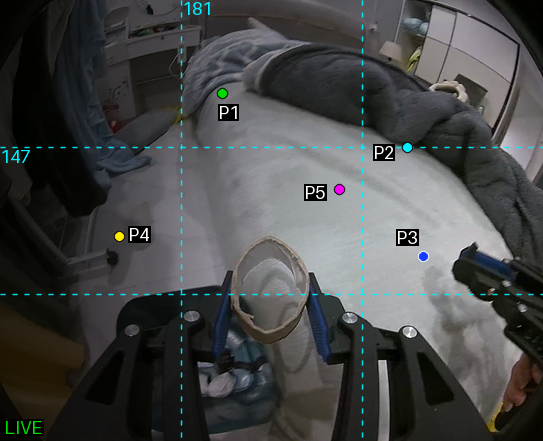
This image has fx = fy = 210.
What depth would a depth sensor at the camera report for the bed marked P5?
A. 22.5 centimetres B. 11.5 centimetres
A.
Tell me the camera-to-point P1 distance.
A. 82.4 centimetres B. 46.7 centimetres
B.
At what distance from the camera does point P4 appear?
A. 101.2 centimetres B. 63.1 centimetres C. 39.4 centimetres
B.
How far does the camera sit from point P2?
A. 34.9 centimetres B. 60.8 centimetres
A.
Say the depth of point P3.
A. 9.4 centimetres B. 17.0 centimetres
B.
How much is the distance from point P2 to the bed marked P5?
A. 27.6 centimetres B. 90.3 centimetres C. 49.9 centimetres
A.
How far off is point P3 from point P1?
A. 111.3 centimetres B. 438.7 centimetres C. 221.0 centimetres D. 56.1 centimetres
D.
